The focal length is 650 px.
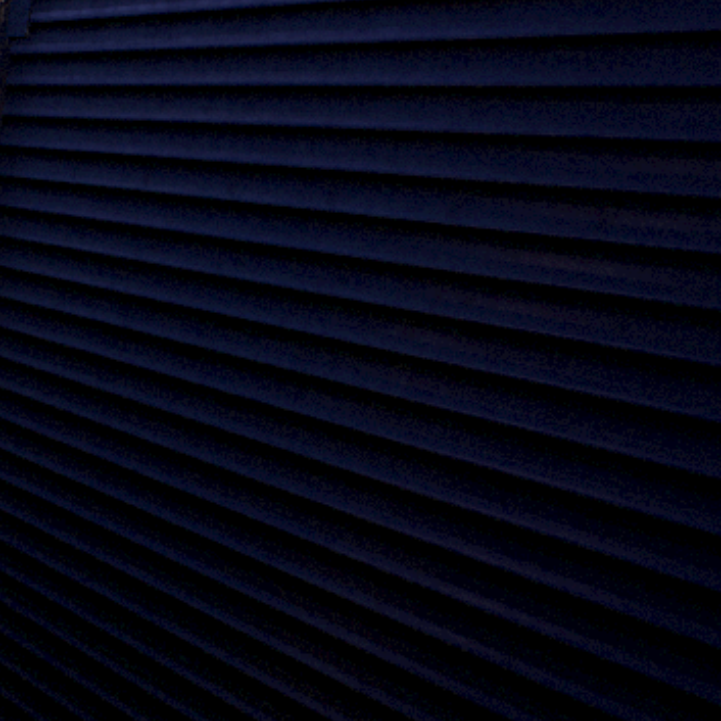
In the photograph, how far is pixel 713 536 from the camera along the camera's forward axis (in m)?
1.69

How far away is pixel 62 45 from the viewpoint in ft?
8.84

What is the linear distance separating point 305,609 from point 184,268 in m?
1.29

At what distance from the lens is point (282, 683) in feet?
7.38

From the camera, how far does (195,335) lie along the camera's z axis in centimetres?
240

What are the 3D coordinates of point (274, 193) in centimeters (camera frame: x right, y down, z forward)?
(-30, -58, 224)

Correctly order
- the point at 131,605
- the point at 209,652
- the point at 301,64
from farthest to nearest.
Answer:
the point at 131,605 > the point at 209,652 > the point at 301,64

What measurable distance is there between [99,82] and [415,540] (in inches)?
85.8

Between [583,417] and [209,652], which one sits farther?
[209,652]

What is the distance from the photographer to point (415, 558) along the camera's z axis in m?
2.03

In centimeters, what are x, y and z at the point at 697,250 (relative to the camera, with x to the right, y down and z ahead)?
(84, -28, 169)

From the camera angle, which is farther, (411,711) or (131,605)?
(131,605)

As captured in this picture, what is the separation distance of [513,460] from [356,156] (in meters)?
1.06

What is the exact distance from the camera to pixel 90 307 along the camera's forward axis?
2635 millimetres

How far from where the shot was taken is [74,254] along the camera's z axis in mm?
2676

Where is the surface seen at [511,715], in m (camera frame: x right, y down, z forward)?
(0.42, 1.01, 1.92)

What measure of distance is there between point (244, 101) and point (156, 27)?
0.56 meters

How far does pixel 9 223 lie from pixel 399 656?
244 cm

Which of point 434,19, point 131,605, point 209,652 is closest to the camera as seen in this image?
point 434,19

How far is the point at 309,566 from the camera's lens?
2.20 m

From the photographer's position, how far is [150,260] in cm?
249

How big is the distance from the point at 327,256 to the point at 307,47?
28.1 inches

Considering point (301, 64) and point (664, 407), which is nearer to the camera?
point (664, 407)
